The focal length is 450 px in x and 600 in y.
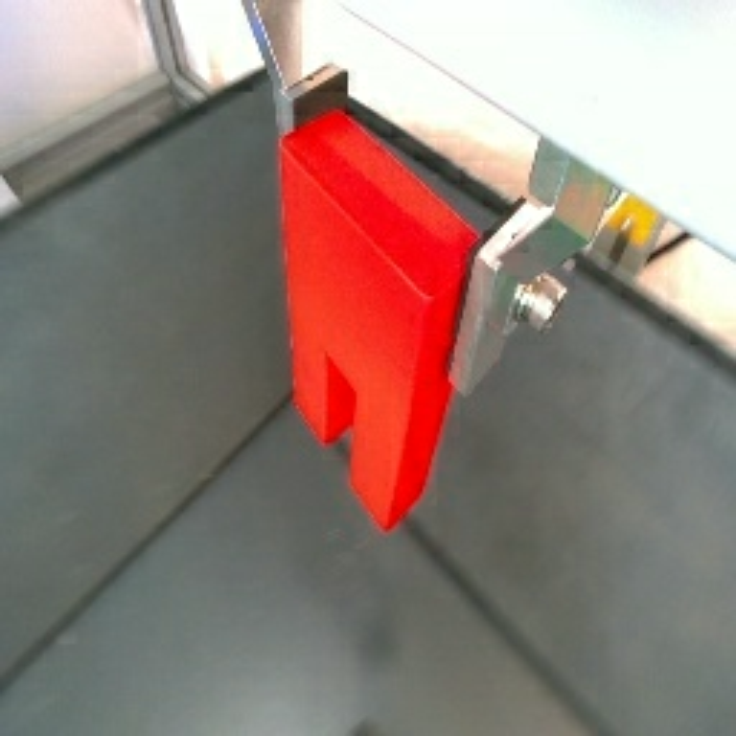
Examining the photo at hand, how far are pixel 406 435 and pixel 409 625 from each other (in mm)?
253

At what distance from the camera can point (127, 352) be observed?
372 millimetres

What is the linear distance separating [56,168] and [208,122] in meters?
0.47

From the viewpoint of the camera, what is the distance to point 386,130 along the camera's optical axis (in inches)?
17.09

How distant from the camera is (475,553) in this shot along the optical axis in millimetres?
362

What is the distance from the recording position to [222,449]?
42.0 centimetres

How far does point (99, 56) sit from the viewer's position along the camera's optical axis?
0.79 m

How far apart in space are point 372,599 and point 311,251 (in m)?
0.28

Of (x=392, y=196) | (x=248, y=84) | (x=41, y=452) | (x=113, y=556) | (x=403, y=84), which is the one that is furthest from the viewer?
(x=403, y=84)

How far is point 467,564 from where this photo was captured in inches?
14.39

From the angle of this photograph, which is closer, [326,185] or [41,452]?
[326,185]

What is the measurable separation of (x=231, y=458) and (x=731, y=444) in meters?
0.39

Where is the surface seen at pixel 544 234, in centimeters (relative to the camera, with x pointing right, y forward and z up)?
(4.1, 10.0, 2.3)

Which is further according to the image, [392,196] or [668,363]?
[668,363]

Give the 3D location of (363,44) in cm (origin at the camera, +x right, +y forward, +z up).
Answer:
(0.6, 59.3, 32.5)

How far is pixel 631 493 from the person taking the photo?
0.31 meters

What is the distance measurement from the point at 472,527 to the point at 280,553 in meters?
0.16

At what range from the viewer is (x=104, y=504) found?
367 mm

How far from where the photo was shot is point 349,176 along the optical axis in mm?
134

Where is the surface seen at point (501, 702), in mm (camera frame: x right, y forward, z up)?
(107, 334, -186)

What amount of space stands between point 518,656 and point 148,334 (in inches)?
14.18

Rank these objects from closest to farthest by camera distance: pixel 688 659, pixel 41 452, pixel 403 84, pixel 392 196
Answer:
pixel 392 196, pixel 688 659, pixel 41 452, pixel 403 84
